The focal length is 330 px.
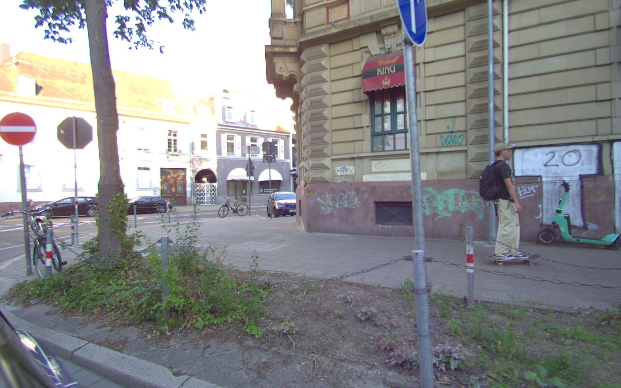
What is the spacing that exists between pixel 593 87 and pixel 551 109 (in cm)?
71

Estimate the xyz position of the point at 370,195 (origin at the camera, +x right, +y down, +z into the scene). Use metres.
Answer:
(1.45, 0.03, 8.06)

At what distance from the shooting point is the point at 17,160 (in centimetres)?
2450

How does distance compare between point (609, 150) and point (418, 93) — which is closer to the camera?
point (418, 93)

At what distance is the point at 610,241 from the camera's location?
578cm

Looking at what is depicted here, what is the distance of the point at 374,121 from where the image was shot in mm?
8240

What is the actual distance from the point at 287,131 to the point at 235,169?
28.6ft

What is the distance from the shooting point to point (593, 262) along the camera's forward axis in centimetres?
500

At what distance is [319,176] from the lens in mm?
8642

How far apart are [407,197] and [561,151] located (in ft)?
9.93

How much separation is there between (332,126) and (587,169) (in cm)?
534

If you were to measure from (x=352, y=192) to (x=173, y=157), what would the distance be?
27.9 metres

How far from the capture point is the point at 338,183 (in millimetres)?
8522

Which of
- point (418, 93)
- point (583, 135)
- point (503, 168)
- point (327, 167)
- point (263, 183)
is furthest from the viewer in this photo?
point (263, 183)

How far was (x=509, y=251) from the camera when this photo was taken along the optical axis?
5.09 m

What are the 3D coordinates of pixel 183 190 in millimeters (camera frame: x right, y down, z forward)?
(-12726, -343, 32786)

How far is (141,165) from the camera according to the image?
30.1 m

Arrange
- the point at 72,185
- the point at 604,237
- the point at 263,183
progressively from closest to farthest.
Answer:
the point at 604,237
the point at 72,185
the point at 263,183

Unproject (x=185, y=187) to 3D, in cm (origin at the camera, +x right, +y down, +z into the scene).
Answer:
(-1254, -66, 3293)

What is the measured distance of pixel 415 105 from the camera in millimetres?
2125

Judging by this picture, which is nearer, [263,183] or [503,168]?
[503,168]

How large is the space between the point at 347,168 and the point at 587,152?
4820mm

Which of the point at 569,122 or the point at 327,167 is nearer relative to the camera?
the point at 569,122
